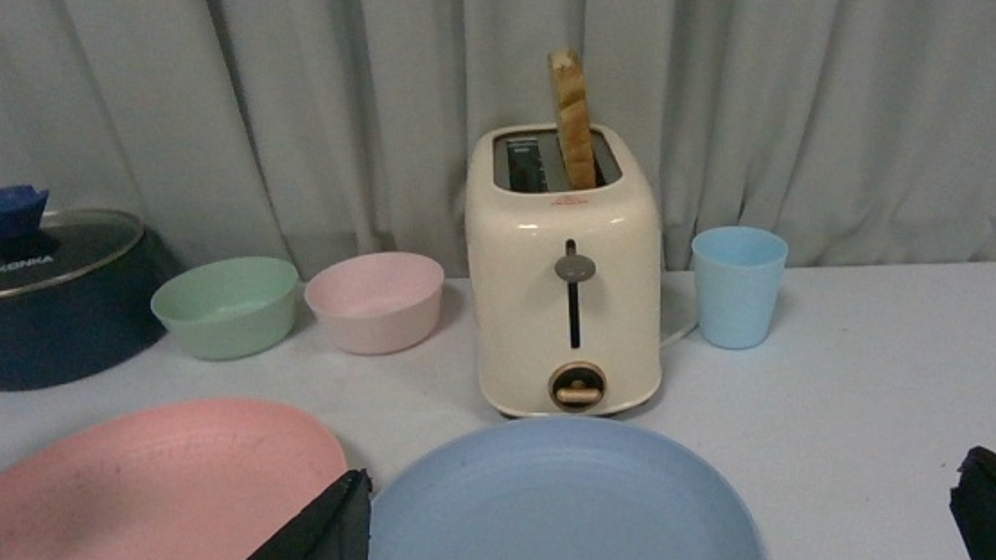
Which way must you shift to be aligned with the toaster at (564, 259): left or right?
Left

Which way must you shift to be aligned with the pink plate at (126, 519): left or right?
Left

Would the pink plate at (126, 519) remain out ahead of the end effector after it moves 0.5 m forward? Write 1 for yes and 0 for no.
0

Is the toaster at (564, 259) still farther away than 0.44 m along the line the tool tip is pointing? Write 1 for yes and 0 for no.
0

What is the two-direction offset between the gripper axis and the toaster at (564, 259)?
0.015 m to the left; 0.118 m down

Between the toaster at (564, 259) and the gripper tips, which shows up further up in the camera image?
The toaster at (564, 259)

